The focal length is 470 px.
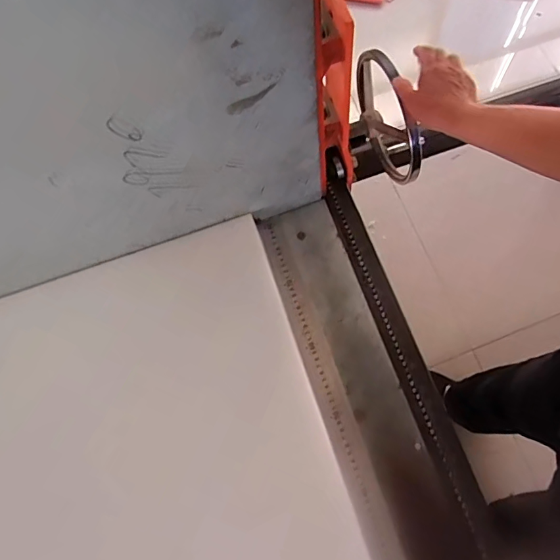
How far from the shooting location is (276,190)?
675 millimetres

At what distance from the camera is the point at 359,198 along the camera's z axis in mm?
1498

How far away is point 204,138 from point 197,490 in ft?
1.683

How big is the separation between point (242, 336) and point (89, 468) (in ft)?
0.909

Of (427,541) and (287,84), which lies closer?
(287,84)

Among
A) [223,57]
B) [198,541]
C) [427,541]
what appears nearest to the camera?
[223,57]

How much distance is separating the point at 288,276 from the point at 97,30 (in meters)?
0.462

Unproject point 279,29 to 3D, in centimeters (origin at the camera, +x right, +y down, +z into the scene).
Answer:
(-0.2, -21.9, 38.6)

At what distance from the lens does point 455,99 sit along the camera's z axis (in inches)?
22.34

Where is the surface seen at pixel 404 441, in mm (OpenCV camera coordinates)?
(172, 216, 668)

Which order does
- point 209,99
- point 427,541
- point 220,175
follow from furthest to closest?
point 427,541 > point 220,175 > point 209,99

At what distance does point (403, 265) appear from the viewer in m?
1.515

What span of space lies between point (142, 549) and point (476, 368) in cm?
94.8

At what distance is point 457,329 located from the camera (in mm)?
1463

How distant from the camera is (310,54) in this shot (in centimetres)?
42.5

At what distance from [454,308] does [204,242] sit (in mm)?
1005

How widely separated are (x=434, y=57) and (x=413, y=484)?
1.916 ft

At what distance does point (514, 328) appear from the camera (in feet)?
4.599

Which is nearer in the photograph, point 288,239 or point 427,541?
point 427,541

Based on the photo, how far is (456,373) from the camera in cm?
134.1

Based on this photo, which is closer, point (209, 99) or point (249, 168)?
point (209, 99)

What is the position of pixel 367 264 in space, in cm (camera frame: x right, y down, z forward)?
(14.0, -2.6, 74.1)

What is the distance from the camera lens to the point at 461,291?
57.70 inches
